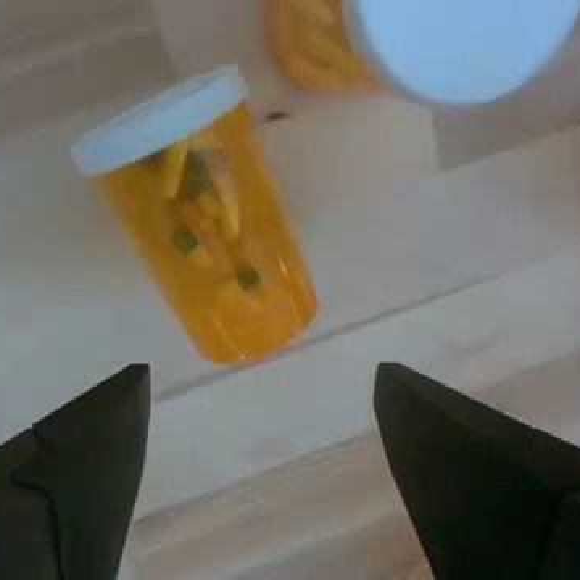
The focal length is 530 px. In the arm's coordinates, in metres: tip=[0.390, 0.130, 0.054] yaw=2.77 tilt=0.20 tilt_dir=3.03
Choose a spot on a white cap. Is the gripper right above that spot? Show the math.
White cap: at (458, 49)
Going straight down, the gripper lands at: (235, 333)
Offset right in the image ≈ 0.032 m
Offset up in the image ≈ 0.064 m
Image right, in the arm's axes = (cos(yaw), sin(yaw)) = (cos(2.77), sin(2.77)) = (-0.932, 0.363)
Image up, in the arm's axes = (-sin(yaw), cos(yaw)) = (-0.363, -0.932)
Move = offset right × image right + offset up × image up = 0.032 × (-0.932, 0.363) + 0.064 × (-0.363, -0.932) = (-0.053, -0.048) m
Goal = tip + move = (0.390, 0.130) + (-0.053, -0.048) = (0.337, 0.082) m
Distance to move = √((-0.053)² + (-0.048)²) = 0.072 m
Lined up (within 0.02 m)? 0.072 ≥ 0.02, so no
